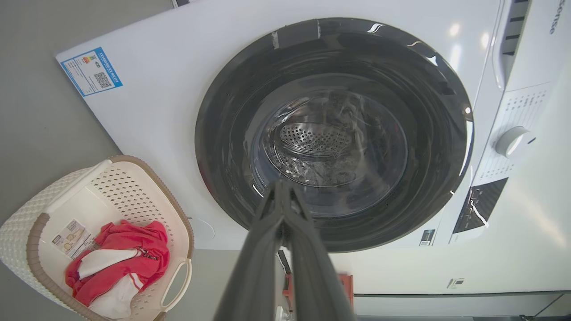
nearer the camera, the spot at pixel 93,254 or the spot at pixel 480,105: the spot at pixel 480,105
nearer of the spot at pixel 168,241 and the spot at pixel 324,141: the spot at pixel 324,141
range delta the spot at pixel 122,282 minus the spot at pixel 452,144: 6 cm
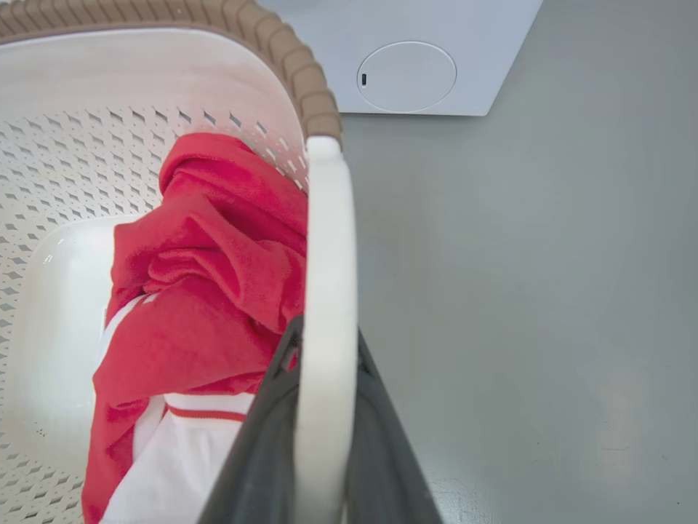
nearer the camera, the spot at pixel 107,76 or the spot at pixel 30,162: the spot at pixel 107,76
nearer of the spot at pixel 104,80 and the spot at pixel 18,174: the spot at pixel 104,80
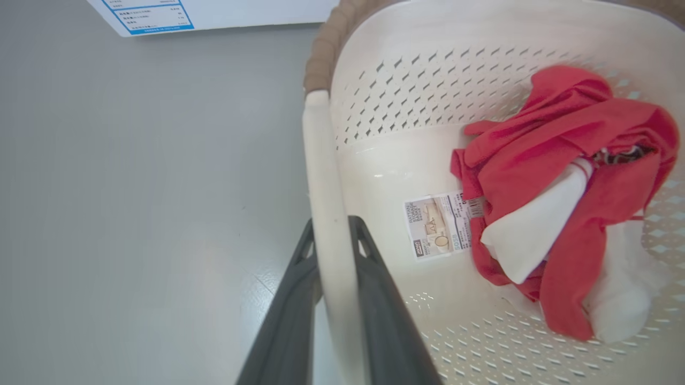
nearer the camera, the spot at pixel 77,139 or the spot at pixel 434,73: the spot at pixel 434,73
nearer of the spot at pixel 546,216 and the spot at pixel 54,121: the spot at pixel 546,216
